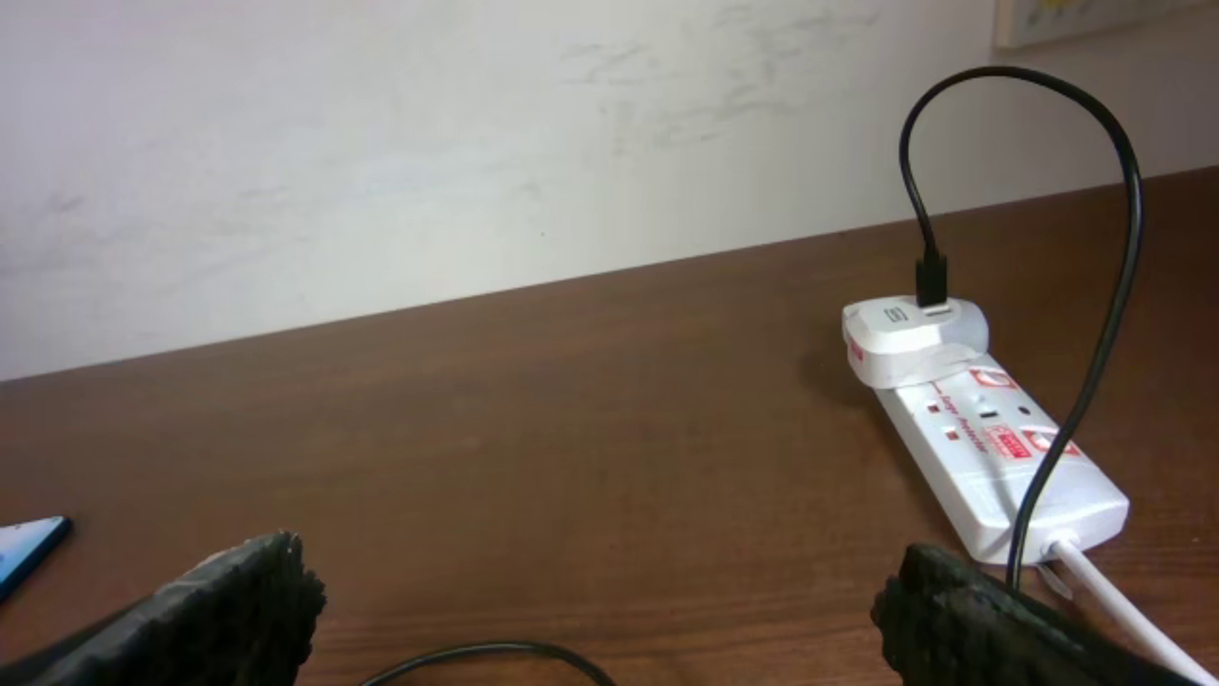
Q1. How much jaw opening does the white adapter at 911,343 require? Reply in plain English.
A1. Maybe 4.6 cm.

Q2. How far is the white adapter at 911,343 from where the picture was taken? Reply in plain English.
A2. 33.1 cm.

